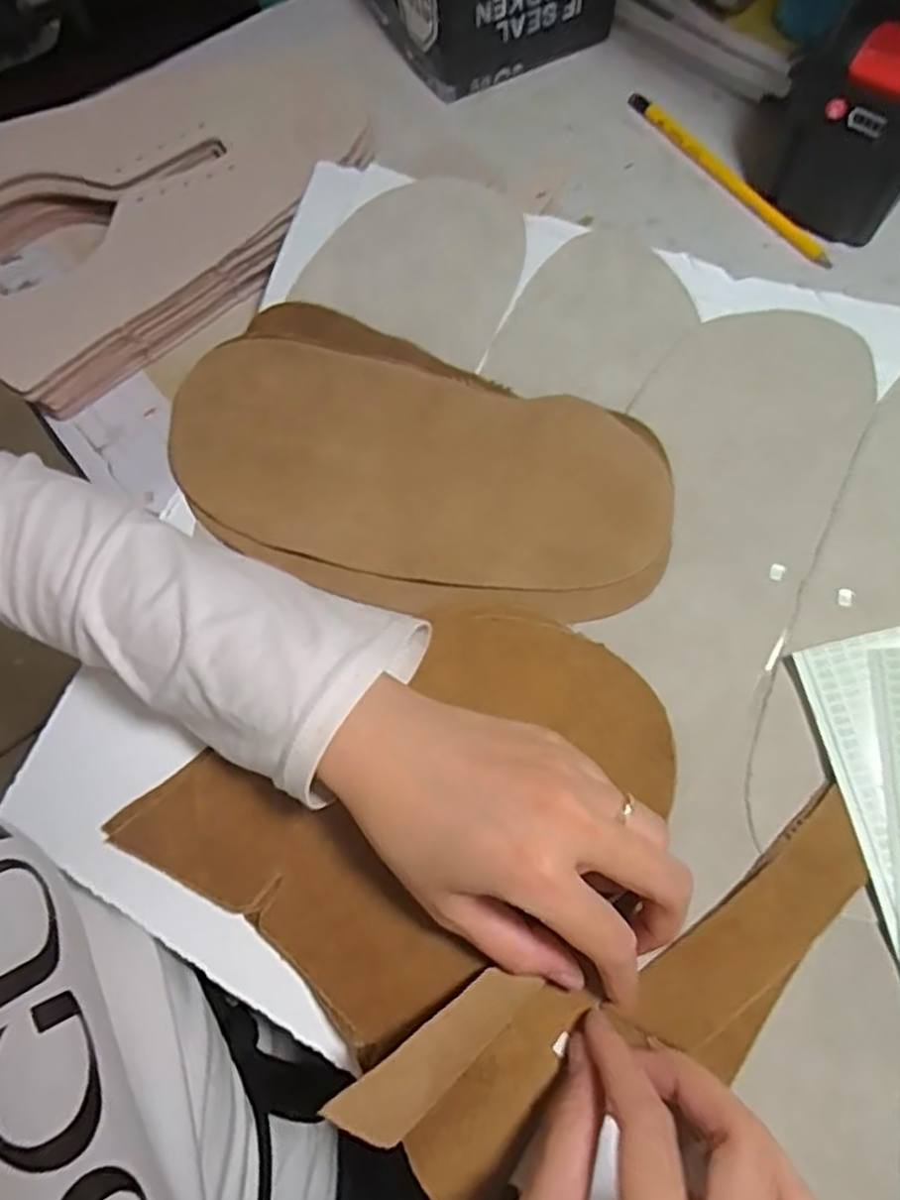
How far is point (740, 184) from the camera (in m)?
0.44
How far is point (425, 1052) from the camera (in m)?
0.25
